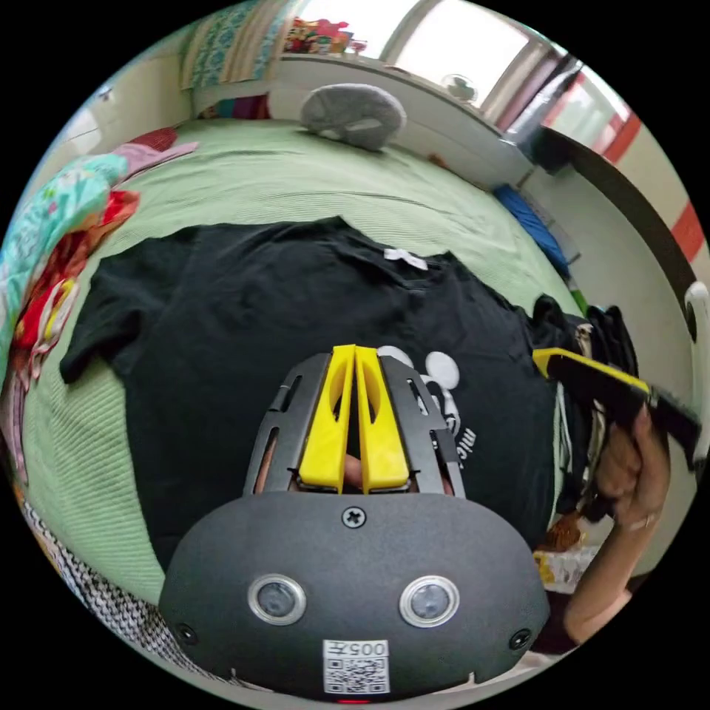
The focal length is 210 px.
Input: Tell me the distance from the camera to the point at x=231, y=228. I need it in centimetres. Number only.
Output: 22.5
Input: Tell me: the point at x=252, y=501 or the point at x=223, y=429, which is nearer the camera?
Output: point at x=252, y=501
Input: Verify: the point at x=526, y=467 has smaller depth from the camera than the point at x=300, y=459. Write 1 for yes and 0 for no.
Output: 0
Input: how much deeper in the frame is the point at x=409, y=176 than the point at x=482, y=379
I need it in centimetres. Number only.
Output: 30.1
